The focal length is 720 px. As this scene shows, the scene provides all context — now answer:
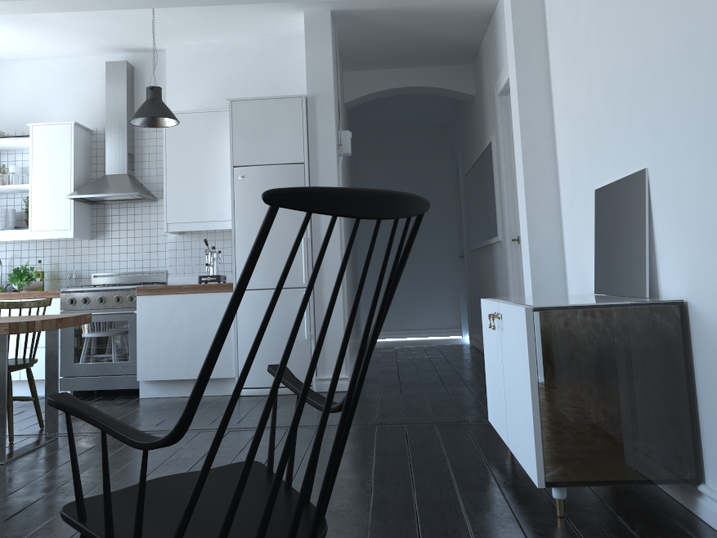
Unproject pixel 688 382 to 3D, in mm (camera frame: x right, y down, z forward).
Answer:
(1593, 539, 3586)

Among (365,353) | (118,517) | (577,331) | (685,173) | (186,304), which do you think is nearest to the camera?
(365,353)

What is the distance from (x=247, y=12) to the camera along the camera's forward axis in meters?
5.78

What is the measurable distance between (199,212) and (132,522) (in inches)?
185

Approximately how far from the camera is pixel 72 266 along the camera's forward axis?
6640 millimetres

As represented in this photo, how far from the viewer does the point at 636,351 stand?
7871 mm

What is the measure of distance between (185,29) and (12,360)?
3136 millimetres

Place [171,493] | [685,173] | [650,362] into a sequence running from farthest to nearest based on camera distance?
[650,362] > [685,173] > [171,493]

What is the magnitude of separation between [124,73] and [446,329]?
5926 millimetres

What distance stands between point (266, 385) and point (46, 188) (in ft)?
8.75

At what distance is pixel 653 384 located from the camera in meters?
7.92

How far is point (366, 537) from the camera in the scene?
2509mm

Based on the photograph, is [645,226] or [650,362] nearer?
[645,226]

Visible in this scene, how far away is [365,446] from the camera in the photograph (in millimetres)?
3847

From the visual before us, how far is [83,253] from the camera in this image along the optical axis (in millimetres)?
6641

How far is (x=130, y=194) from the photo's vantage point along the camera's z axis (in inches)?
240

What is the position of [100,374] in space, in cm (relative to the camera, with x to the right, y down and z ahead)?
(-211, 85, 595)

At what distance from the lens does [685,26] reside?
2.36 metres

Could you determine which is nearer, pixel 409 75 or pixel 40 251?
pixel 40 251

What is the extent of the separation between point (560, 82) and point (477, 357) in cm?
417

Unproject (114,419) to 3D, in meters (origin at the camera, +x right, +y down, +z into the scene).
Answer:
(-0.48, 0.29, 1.45)

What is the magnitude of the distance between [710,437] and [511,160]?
12.5ft

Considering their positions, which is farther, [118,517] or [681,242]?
[681,242]
